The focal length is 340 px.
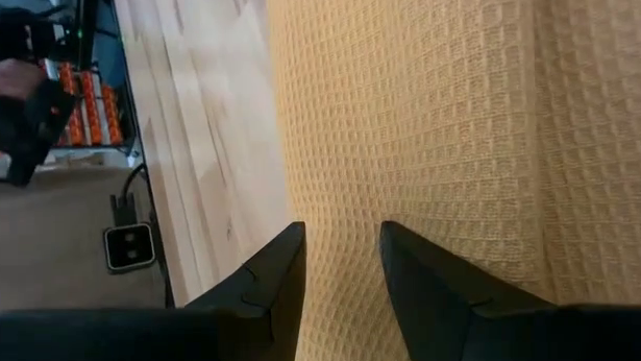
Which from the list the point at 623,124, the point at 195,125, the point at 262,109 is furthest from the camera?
the point at 195,125

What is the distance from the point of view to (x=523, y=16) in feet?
0.239

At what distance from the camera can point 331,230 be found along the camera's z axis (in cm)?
12.9

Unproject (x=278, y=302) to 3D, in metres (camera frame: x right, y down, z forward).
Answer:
(-0.008, 0.022, 0.062)

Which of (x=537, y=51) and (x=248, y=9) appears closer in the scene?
(x=537, y=51)

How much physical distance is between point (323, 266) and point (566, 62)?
3.86 inches

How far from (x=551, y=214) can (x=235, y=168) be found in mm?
174

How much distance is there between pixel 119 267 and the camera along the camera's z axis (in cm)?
34.6

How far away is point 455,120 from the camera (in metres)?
0.087

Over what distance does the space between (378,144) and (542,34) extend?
0.051 meters

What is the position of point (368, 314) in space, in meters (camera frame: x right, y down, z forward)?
(0.017, 0.047, 0.118)

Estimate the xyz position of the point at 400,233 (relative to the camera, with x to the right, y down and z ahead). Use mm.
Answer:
(22, 15, 95)

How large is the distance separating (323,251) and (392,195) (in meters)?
0.039

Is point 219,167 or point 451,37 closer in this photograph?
point 451,37

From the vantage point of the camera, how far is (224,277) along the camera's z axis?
0.799 ft

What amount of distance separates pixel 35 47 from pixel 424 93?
2.416ft

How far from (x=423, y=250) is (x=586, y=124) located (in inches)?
1.73

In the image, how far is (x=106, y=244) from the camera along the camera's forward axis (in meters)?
0.348

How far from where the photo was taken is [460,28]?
8.3 cm

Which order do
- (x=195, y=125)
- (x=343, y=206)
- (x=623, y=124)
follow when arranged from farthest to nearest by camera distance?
(x=195, y=125) > (x=343, y=206) > (x=623, y=124)

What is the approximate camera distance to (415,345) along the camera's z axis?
81 millimetres

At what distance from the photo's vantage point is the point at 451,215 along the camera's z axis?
0.300 feet

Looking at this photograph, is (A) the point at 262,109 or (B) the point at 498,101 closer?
(B) the point at 498,101
